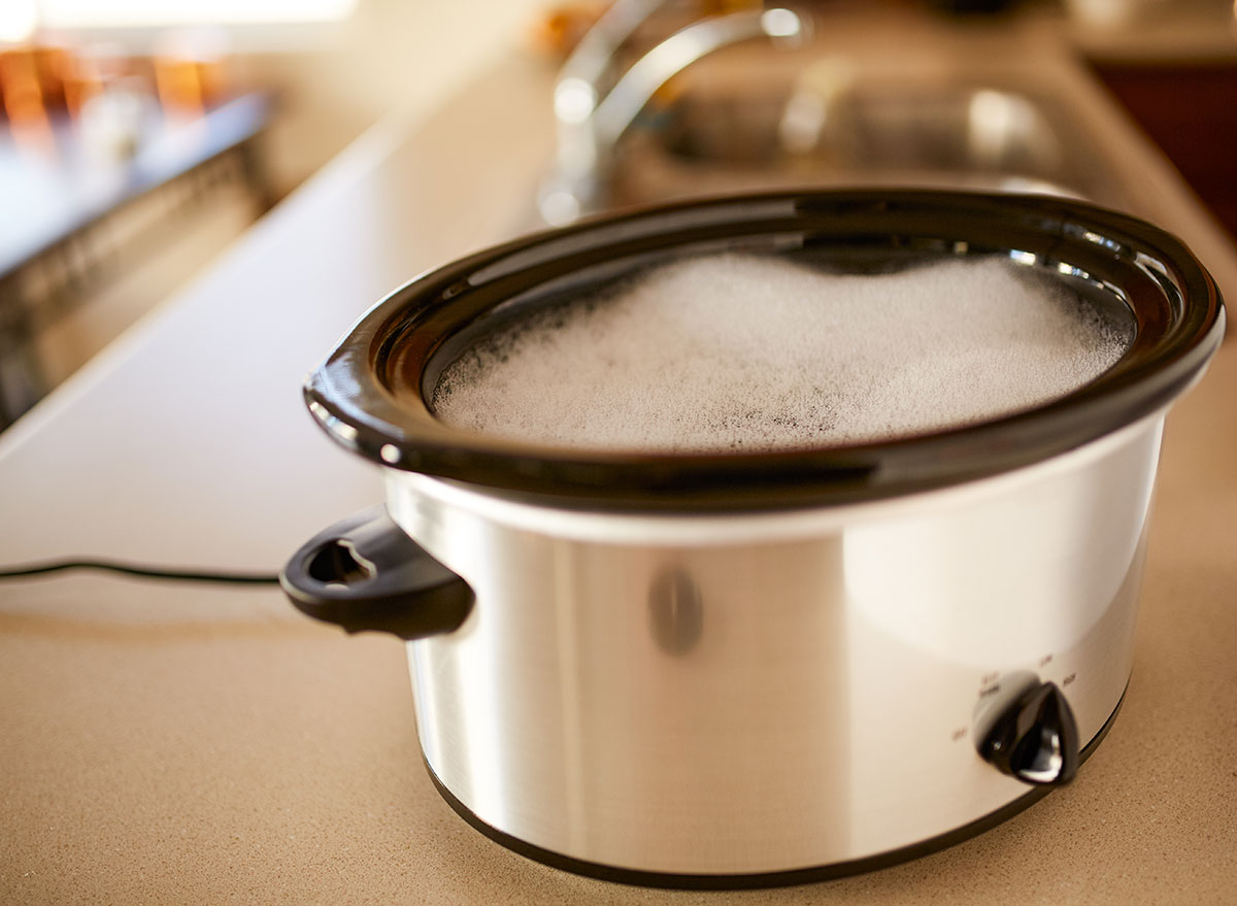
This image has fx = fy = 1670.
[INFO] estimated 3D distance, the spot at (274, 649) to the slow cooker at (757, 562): 334 millimetres.
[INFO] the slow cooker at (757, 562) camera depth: 553 millimetres.
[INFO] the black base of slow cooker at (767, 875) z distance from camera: 607 millimetres.
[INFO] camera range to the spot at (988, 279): 712 millimetres.
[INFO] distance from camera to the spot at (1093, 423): 545 millimetres.
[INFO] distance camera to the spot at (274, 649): 805 millimetres.
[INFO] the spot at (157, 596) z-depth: 853 millimetres.
